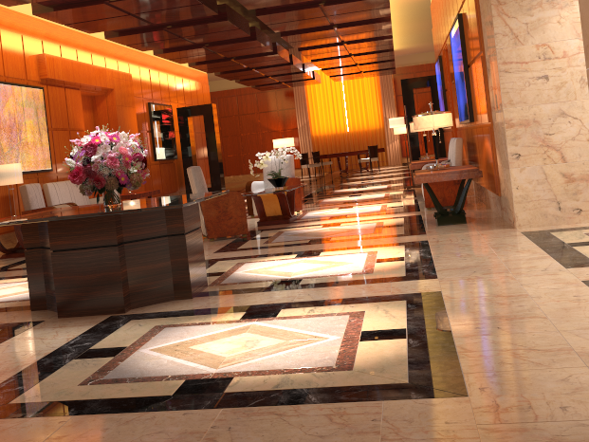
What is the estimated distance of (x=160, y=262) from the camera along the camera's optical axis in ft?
20.6

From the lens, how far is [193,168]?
10488 mm

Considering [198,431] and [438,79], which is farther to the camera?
[438,79]

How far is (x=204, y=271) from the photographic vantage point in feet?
22.3

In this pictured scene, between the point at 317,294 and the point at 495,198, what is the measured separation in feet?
16.0

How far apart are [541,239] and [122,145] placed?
3770 mm

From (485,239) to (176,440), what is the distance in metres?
5.38

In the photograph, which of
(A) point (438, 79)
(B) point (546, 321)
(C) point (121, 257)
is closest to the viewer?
(B) point (546, 321)

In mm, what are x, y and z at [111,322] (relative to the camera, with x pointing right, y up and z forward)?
(-1244, -693, 5696)

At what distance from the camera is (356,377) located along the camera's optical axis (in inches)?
150

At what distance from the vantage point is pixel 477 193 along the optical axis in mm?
12842

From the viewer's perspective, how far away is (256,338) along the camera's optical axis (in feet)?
15.7

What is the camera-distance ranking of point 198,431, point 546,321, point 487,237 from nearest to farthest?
point 198,431 → point 546,321 → point 487,237

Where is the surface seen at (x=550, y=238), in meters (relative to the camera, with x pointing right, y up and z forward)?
(2.24, -0.14, 7.66)

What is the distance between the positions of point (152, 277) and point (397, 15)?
16.9 meters

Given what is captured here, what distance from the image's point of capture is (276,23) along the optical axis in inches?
576

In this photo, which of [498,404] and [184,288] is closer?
[498,404]

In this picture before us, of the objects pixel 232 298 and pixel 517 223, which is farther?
pixel 517 223

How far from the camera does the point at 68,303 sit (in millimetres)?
6058

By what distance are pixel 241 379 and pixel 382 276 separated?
274cm

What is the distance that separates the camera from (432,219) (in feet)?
34.2

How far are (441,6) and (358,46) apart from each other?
15.9 feet

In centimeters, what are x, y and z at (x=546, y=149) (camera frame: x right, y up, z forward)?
(247, 71, 849)
